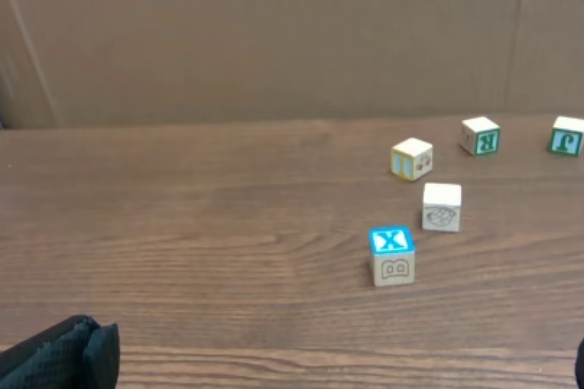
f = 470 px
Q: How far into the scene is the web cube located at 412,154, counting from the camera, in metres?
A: 0.465 metres.
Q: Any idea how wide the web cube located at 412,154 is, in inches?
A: 1.5 inches.
